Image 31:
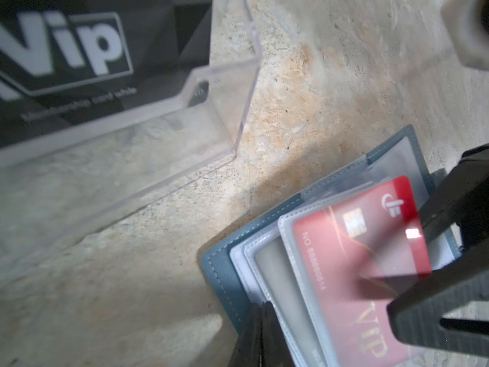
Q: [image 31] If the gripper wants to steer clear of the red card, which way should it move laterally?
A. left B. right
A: A
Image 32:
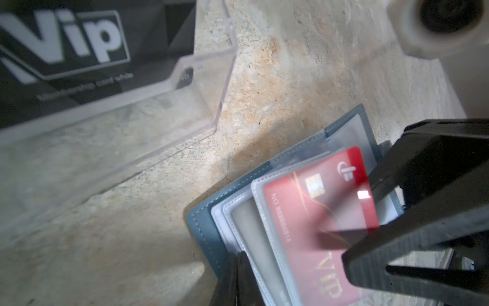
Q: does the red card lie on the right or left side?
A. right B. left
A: A
